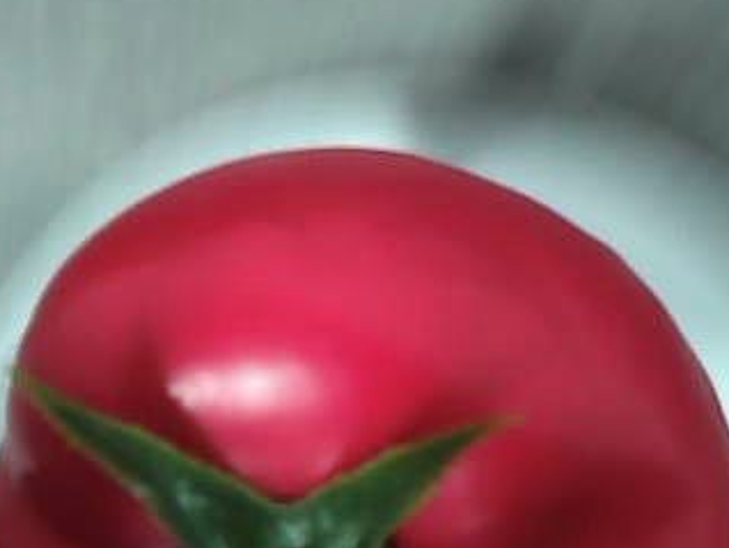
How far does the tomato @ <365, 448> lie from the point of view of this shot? ~75mm
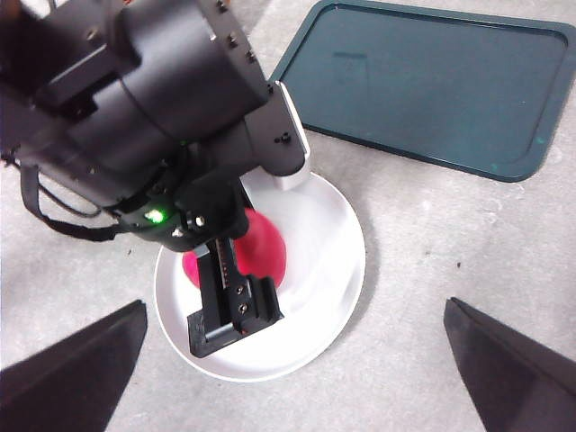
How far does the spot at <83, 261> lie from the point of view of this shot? ~411mm
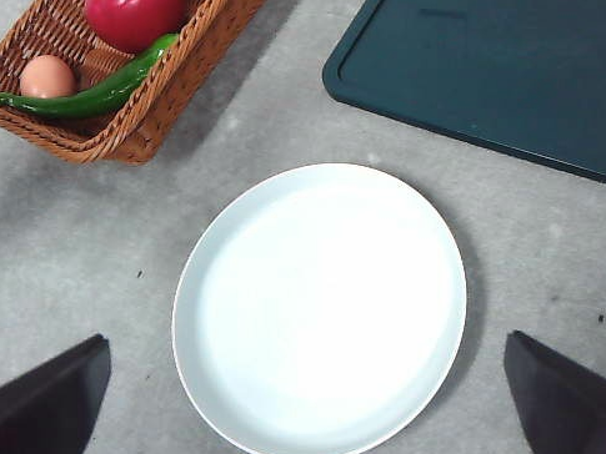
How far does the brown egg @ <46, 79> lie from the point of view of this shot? ~479mm
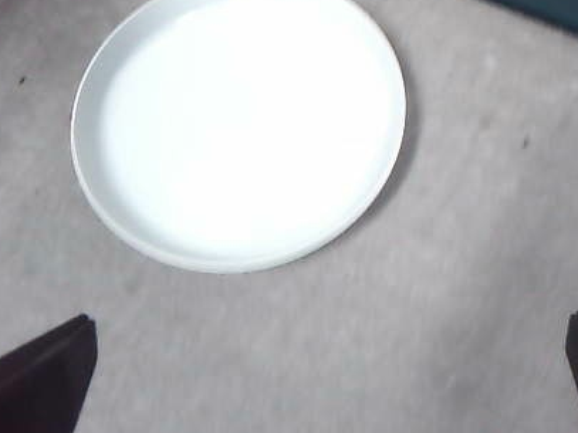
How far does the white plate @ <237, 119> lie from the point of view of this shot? ~367mm
